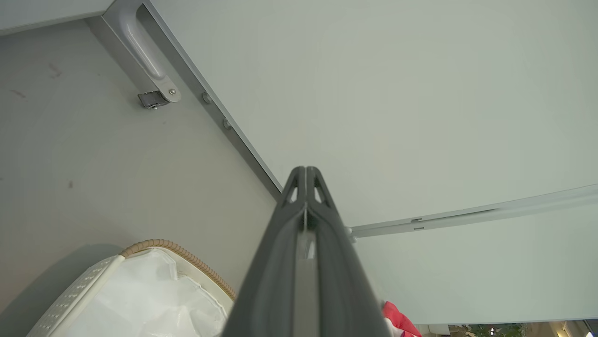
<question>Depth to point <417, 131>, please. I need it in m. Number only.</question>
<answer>0.602</answer>
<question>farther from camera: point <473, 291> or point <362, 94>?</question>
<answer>point <473, 291></answer>
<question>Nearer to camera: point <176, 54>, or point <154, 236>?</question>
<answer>point <154, 236></answer>
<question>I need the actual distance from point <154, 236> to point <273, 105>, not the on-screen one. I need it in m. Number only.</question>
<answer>0.420</answer>
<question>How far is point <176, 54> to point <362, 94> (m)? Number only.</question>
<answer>0.541</answer>
